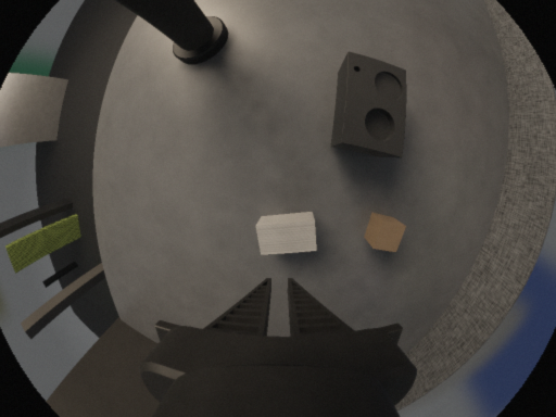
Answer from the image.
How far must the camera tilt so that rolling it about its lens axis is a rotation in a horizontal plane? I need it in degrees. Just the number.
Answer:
16
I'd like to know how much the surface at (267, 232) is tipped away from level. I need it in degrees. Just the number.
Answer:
0
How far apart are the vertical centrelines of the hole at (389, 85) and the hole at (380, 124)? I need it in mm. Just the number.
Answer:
49
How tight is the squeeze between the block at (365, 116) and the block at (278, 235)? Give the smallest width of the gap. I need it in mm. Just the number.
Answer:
89
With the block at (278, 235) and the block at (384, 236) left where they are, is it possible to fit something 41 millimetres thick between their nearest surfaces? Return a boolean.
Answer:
true
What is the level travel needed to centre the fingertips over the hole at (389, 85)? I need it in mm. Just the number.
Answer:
219
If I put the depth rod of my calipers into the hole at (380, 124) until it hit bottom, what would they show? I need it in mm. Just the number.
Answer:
11
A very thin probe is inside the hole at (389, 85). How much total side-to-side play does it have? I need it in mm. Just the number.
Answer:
36
